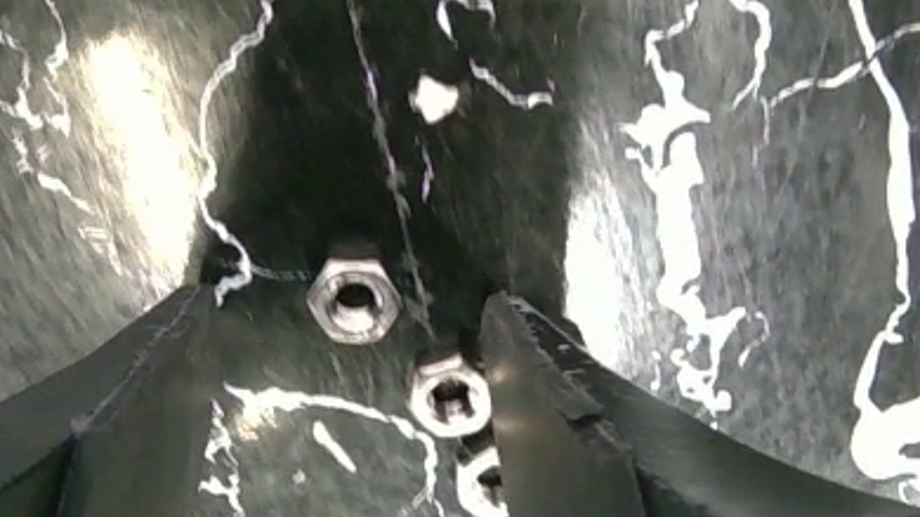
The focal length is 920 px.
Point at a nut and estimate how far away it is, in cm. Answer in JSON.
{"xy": [355, 303], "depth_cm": 15.4}
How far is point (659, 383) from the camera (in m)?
0.157
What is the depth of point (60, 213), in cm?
15.1
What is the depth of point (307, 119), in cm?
14.5
